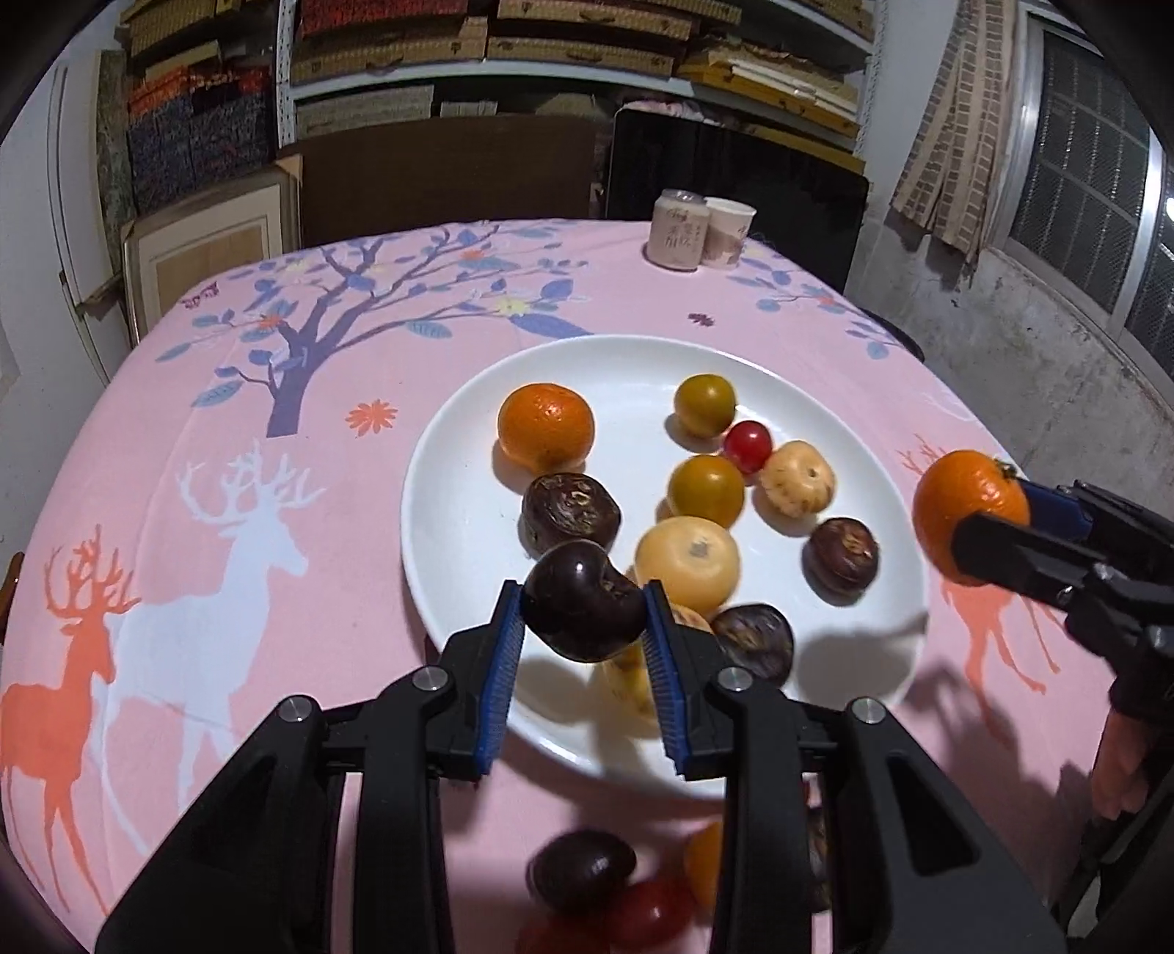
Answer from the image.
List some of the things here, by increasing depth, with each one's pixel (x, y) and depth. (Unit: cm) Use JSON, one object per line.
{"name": "pale yellow fruit", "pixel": [695, 561], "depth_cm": 16.6}
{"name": "white plate", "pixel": [461, 500], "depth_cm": 20.2}
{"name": "pale yellow fruit", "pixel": [796, 478], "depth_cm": 20.8}
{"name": "red cherry tomato", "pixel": [748, 445], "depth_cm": 23.1}
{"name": "paper cup", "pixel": [730, 221], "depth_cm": 45.5}
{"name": "brown storage box", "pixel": [399, 176], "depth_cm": 95.0}

